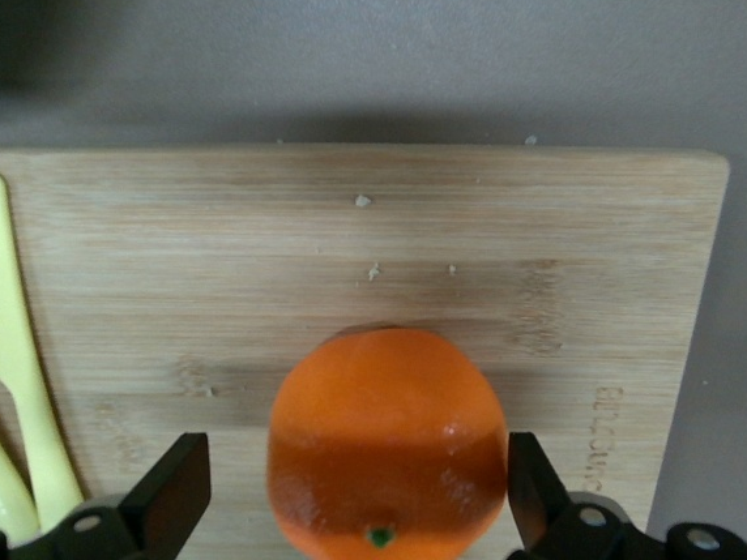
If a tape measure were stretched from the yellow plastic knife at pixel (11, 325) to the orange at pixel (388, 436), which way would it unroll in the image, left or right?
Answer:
Right
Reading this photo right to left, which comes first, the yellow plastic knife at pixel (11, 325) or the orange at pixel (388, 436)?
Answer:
The orange
